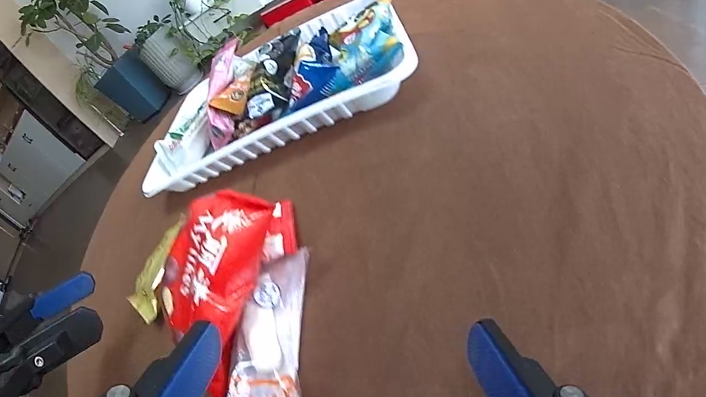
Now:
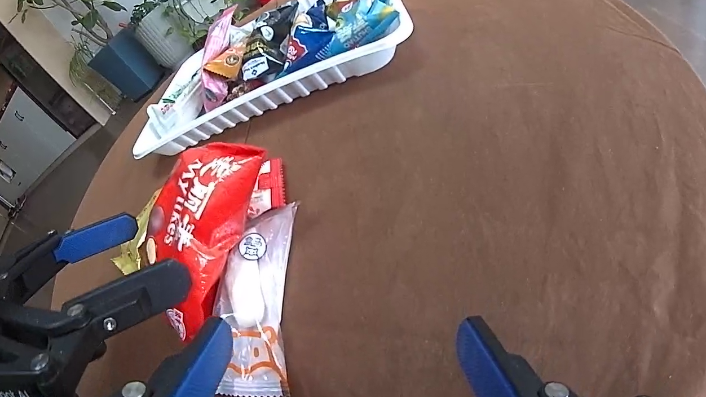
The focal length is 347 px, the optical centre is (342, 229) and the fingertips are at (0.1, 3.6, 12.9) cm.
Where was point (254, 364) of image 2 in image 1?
out of view
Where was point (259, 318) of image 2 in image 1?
[276, 366]
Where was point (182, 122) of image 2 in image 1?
[190, 159]
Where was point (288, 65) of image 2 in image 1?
[293, 103]
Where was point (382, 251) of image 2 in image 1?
[393, 298]
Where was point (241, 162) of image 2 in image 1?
[251, 216]
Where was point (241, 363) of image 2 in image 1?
out of view
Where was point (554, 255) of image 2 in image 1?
[562, 300]
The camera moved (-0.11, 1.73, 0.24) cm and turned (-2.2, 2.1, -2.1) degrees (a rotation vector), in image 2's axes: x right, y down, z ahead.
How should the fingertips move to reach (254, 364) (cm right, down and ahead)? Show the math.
In image 1: out of view, so can't triangulate
Depth by eye ≈ 13.9 cm
Right of the camera ≈ -3.9 cm
Down from the camera ≈ 5.9 cm
From the fingertips = (right, down, depth) − fingertips = (-3.9, 5.9, 13.9) − (0.1, 3.6, 12.9) = (-4.0, 2.3, 1.0) cm
Between the fingers? no
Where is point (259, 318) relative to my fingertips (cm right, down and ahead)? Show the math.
In image 1: (276, 366)
Lens distortion: too large to triangulate
Depth by eye ≈ 15.5 cm
Right of the camera ≈ -3.9 cm
Down from the camera ≈ 4.2 cm
From the fingertips = (right, down, depth) − fingertips = (-3.9, 4.2, 15.5) − (0.1, 3.6, 12.9) = (-4.0, 0.6, 2.6) cm
Between the fingers? no
